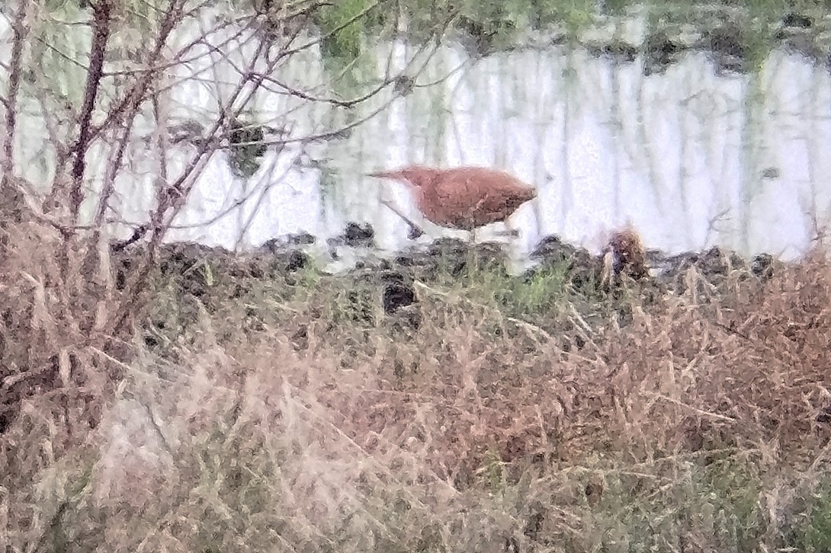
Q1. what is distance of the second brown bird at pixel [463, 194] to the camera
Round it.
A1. approx. 2.8 m

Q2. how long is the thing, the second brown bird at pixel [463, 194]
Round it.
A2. approx. 0.3 m

